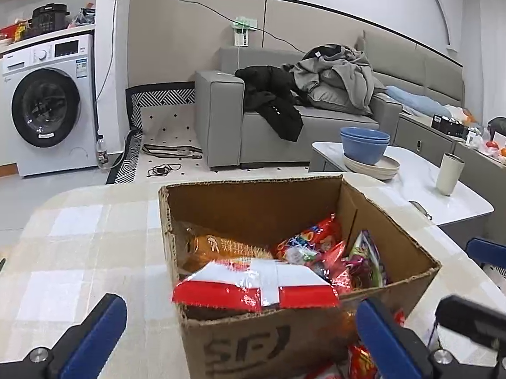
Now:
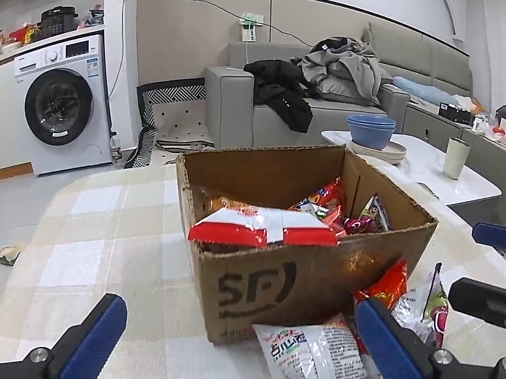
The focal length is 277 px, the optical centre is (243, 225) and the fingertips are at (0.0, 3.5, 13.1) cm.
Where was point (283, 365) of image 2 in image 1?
out of view
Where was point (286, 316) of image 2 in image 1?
[278, 368]
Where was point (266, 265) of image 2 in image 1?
[258, 329]
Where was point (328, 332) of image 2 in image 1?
out of view
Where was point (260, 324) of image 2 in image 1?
out of view
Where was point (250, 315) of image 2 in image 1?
[239, 372]
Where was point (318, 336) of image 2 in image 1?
out of view
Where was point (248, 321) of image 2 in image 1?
[237, 377]
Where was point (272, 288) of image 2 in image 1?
[264, 348]
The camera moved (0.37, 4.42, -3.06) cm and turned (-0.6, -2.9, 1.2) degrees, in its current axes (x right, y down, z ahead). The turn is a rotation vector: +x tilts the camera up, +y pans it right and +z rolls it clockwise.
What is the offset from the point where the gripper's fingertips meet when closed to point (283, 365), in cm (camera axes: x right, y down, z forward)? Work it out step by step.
In image 1: out of view, so can't triangulate
Estimated depth ~ 21.7 cm
Right of the camera ~ 3.5 cm
Down from the camera ~ 12.2 cm
Offset = (right, down, depth) - fingertips = (3.5, 12.2, 21.7) - (0.0, 3.5, 13.1) = (3.5, 8.7, 8.6) cm
Between the fingers? no
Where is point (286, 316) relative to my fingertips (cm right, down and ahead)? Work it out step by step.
In image 1: (278, 368)
Lens distortion: too large to triangulate
Estimated depth ~ 25.6 cm
Right of the camera ~ 4.1 cm
Down from the camera ~ 8.9 cm
Offset = (right, down, depth) - fingertips = (4.1, 8.9, 25.6) - (0.0, 3.5, 13.1) = (4.1, 5.4, 12.5) cm
Between the fingers? no
